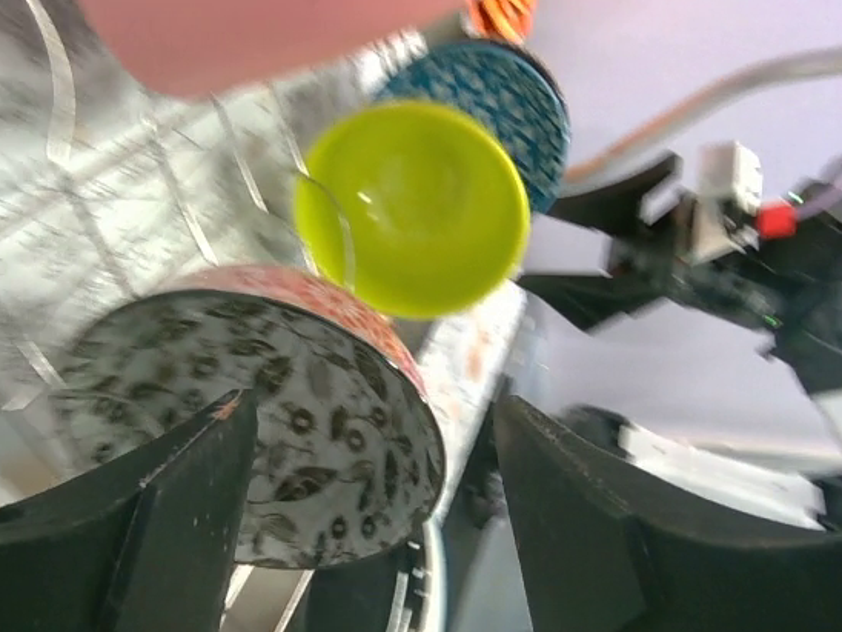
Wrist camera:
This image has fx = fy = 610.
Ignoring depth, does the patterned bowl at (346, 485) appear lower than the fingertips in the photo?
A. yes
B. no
A.
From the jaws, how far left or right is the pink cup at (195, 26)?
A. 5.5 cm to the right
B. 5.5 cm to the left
B.
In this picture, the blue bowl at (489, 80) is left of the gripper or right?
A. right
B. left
A.
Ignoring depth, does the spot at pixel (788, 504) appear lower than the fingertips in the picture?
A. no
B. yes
B.
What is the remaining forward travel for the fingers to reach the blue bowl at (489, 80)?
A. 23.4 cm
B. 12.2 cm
A.
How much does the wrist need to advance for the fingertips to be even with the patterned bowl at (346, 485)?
0.7 cm
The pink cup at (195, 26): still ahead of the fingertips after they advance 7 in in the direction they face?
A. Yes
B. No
B.
